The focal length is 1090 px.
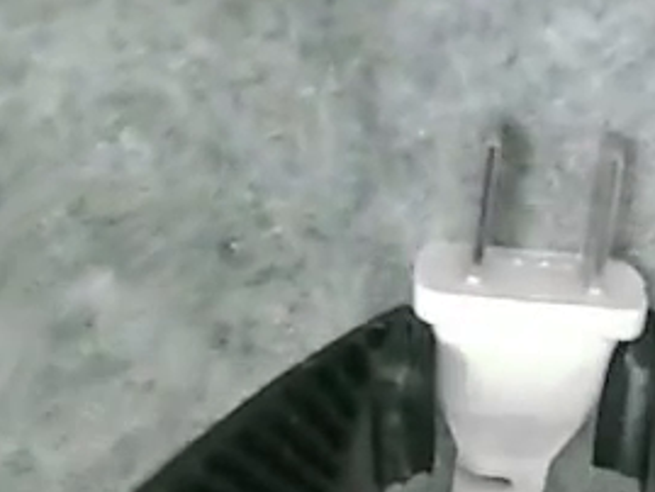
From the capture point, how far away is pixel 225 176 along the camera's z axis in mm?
117

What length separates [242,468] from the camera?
0.334ft

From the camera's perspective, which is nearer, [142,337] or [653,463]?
[653,463]

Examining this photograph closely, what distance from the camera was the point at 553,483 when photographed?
0.442 ft

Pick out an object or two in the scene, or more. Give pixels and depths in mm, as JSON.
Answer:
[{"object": "white two-prong plug", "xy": [532, 298], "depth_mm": 112}]

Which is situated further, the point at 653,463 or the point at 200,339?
the point at 200,339

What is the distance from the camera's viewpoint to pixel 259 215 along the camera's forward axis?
11.9 centimetres

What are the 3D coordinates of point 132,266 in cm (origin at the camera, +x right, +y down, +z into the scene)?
(-2.0, 0.2, 12.4)

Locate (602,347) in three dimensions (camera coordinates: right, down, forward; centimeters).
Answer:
(2.9, 1.1, 11.3)

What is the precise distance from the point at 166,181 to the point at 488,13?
3.8 cm

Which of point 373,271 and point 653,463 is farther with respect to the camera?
point 373,271

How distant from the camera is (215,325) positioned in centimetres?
12.6

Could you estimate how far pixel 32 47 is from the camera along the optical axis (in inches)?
4.43

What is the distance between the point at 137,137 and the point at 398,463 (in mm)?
43

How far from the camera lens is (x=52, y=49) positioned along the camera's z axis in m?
0.112

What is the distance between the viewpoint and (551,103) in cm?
11.0

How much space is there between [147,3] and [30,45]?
0.012m

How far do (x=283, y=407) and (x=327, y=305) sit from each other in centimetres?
1.8
